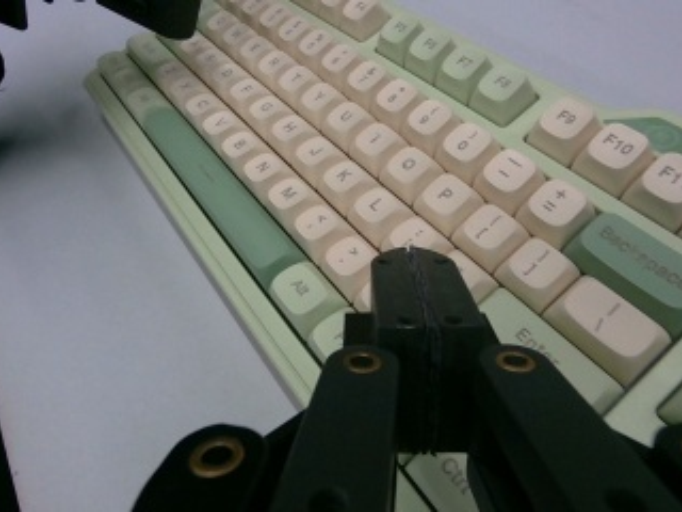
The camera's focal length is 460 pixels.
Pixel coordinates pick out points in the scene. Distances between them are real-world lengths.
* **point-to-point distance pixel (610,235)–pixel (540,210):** 21 mm
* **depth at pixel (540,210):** 136 mm
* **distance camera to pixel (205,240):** 176 mm
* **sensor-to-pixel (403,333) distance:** 72 mm
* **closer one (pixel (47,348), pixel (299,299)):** pixel (299,299)
